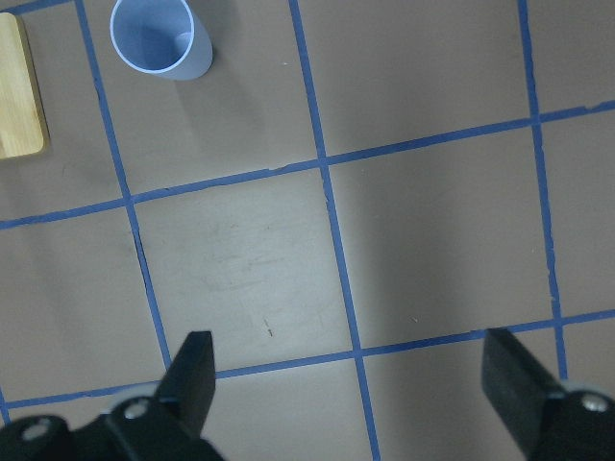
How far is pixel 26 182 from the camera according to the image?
54.7cm

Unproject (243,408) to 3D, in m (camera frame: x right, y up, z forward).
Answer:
(-0.092, -0.230, 0.575)

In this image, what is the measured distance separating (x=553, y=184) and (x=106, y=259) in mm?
538

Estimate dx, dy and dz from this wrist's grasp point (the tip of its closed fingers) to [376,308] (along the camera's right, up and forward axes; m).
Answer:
(0.062, -0.058, 0.385)

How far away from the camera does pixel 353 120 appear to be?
0.512 metres

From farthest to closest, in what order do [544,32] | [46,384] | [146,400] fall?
[46,384] > [544,32] > [146,400]

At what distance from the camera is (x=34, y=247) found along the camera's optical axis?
0.559 m

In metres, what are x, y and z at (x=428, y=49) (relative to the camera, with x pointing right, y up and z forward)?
(0.124, 0.198, 0.495)

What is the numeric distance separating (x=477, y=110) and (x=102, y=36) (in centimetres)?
43.6

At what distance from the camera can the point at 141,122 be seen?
52.8cm

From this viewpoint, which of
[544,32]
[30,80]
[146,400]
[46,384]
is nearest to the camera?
[146,400]

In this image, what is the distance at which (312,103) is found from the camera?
0.512m

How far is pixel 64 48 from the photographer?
52.0 cm

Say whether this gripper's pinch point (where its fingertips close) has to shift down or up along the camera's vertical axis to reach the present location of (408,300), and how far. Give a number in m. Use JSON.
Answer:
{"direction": "down", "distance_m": 0.047}

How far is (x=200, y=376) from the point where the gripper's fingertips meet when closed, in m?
0.054

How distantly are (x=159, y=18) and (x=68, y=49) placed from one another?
13.2 cm

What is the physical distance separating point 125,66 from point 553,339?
597 mm

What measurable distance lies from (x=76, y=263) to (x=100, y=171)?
0.121m

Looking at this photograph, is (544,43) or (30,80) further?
(30,80)

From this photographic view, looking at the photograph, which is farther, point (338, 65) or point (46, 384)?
point (46, 384)

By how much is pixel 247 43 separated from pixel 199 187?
17.4 centimetres

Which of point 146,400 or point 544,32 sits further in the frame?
point 544,32

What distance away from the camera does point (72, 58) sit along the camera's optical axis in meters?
0.521

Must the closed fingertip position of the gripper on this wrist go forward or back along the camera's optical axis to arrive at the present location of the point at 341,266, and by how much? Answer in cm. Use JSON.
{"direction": "forward", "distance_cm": 38.0}

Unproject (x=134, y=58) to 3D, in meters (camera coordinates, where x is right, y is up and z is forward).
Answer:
(-0.178, 0.168, 0.441)

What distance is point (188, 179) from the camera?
21.02 inches

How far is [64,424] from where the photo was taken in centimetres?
9.8
